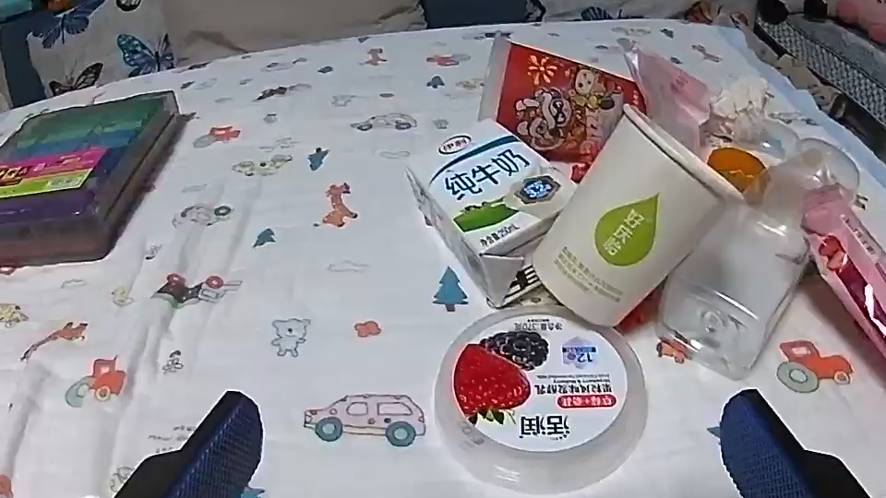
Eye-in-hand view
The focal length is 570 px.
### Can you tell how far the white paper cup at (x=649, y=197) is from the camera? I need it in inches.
~8.5 inches.

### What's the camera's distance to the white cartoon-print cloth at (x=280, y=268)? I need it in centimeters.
~32.3 centimeters.

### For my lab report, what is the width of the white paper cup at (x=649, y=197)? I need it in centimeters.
~5.3 centimeters.

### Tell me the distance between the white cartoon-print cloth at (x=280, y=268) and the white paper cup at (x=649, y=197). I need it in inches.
~8.6 inches.

